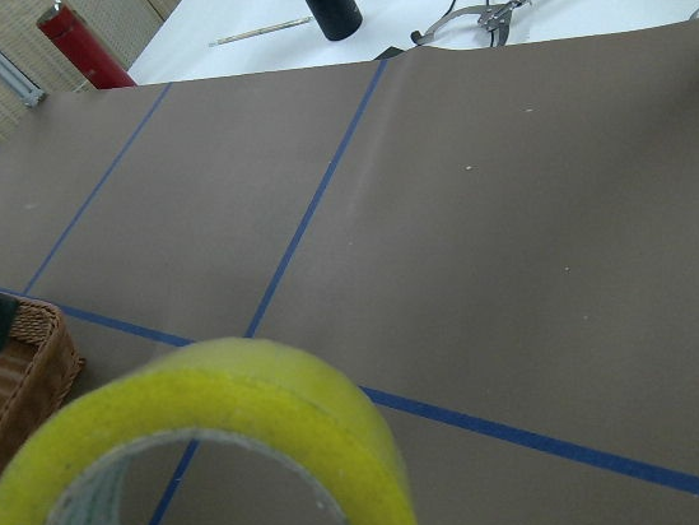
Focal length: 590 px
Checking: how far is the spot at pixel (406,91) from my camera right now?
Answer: 65.6 centimetres
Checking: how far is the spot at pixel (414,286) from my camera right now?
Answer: 50.3 centimetres
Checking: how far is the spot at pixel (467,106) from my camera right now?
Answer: 59.9 centimetres
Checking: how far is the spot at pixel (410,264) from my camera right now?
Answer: 51.9 centimetres
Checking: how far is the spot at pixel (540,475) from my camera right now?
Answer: 37.7 centimetres
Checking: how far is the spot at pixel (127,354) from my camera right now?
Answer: 61.3 centimetres
